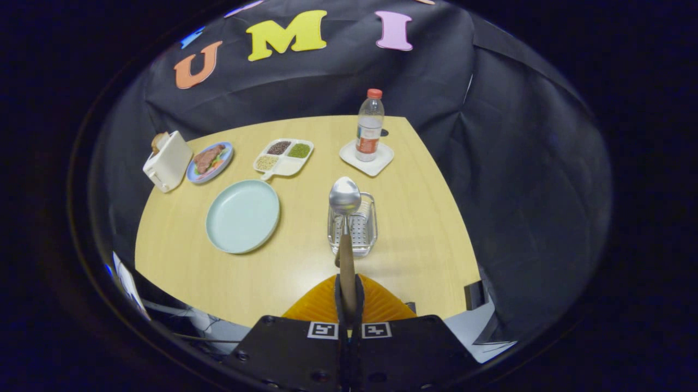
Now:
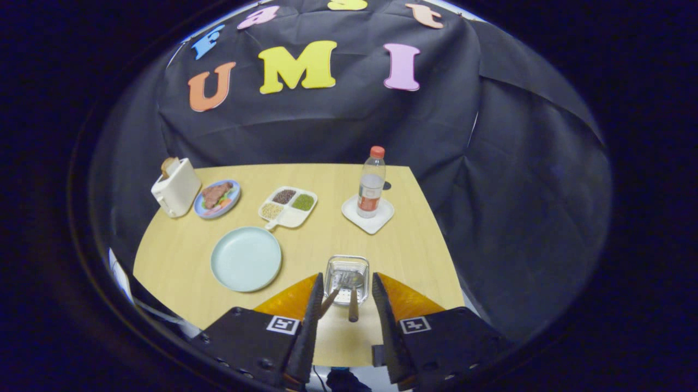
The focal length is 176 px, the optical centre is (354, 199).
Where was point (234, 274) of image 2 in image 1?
[230, 234]
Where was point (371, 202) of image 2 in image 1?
[370, 144]
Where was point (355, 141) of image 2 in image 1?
[349, 95]
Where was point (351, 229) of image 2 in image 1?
[352, 173]
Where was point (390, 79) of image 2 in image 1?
[383, 40]
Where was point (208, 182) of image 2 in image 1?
[199, 149]
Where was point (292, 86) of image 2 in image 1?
[282, 51]
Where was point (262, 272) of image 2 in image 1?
[260, 227]
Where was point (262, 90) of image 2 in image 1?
[250, 58]
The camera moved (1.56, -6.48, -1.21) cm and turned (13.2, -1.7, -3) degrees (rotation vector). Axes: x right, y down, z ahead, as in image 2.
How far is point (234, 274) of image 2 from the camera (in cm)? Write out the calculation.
Match in image 1: (230, 234)
Lens distortion: too large to triangulate
Depth by eye ≈ 31.6 cm
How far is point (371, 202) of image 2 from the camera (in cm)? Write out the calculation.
Match in image 1: (370, 144)
Lens distortion: too large to triangulate
Depth by eye ≈ 45.5 cm
